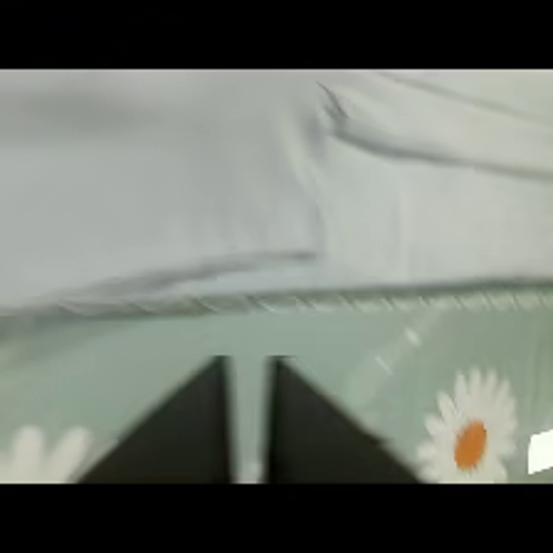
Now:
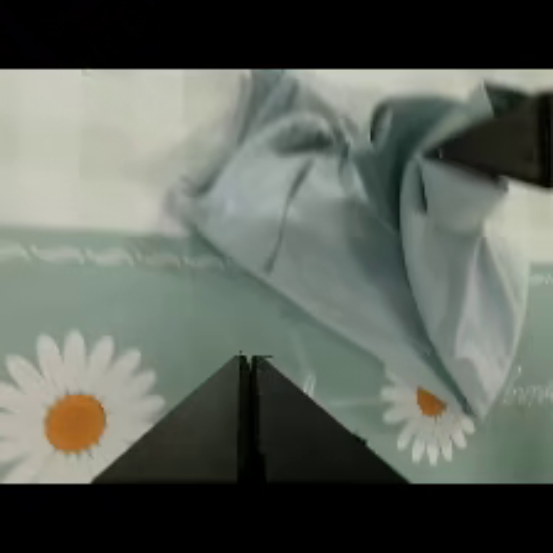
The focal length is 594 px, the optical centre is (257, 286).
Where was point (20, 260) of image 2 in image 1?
out of view
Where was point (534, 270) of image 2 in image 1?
out of view
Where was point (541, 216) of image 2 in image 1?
out of view
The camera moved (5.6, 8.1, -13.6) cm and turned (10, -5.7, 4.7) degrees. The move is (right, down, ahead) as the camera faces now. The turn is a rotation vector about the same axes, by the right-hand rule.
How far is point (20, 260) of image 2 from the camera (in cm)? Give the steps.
In image 1: out of view, so can't triangulate
Estimated depth: about 37.4 cm
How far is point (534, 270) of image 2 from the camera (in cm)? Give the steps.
In image 1: out of view, so can't triangulate
Estimated depth: about 61.8 cm
